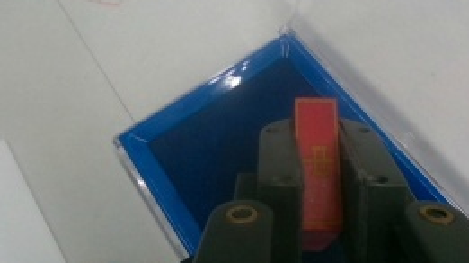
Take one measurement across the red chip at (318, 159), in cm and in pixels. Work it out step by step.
Actual span ≈ 3.9 cm
Opposite edges: (314, 98), (326, 245)
Apparent span = sqrt((326 - 314)^2 + (245 - 98)^2) = 147 px
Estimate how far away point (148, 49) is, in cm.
18.6
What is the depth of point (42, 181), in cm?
16.0
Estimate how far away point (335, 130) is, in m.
0.100
